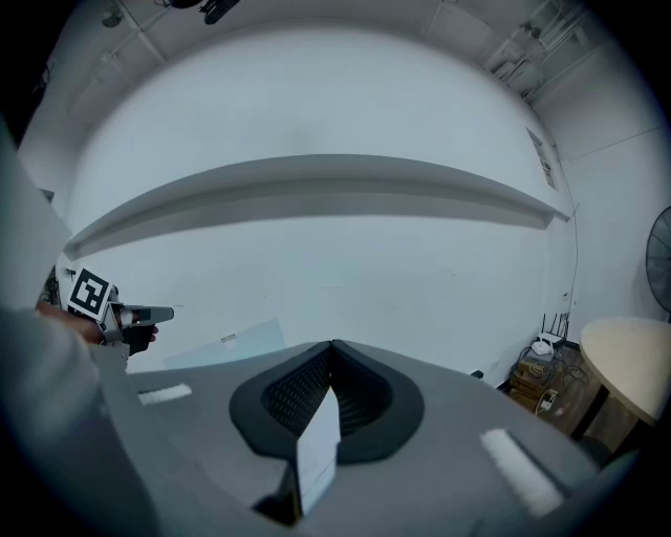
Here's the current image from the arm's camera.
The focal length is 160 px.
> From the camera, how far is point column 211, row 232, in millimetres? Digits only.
560
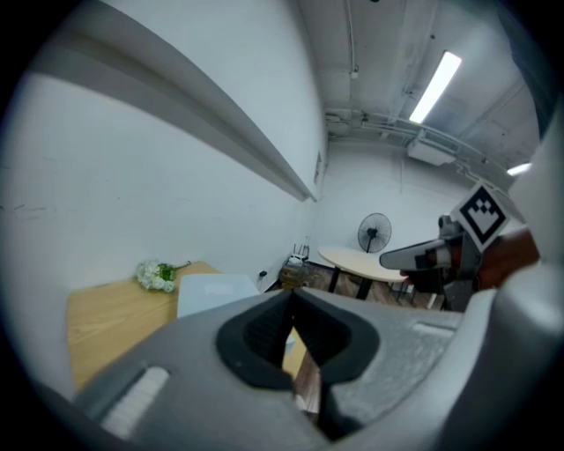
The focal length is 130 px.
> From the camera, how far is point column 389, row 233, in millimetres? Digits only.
2309
